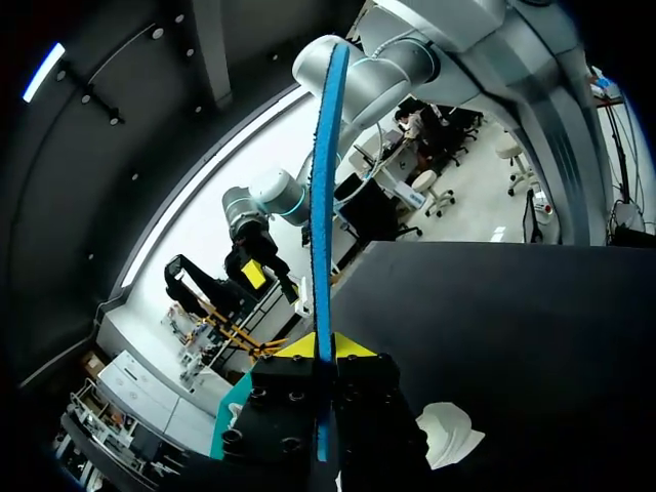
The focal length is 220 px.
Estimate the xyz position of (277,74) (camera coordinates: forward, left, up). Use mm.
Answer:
(2563, 790, 2858)

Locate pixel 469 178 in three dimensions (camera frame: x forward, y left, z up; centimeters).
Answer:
(210.1, -174.4, 87.9)

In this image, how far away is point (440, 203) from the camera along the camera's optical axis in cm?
223.9

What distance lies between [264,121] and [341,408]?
11.704 ft

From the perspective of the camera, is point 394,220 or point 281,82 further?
point 281,82

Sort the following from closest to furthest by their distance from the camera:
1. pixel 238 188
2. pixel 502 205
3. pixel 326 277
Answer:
pixel 326 277, pixel 238 188, pixel 502 205

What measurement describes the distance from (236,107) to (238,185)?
1.241 m

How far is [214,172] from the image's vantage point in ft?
9.219

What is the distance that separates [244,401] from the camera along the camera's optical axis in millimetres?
640

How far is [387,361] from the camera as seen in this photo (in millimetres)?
81

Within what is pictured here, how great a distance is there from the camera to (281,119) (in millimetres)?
3005

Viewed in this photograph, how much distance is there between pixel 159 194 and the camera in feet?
7.545

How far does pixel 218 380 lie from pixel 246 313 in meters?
1.079

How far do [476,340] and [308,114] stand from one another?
12.363 ft

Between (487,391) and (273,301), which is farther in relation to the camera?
(273,301)

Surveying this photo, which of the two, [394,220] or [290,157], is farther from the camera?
[290,157]

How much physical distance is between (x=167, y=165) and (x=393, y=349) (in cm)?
336.9

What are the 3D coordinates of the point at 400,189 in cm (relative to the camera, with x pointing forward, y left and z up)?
(277.1, -101.7, 85.4)

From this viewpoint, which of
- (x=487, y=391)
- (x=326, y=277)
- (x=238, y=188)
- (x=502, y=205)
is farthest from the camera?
(x=502, y=205)

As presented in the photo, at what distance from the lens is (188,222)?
2.744 m

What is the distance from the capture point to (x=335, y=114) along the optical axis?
0.067 metres

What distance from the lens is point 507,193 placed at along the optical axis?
1378 mm

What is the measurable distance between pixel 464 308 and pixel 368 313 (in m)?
0.329
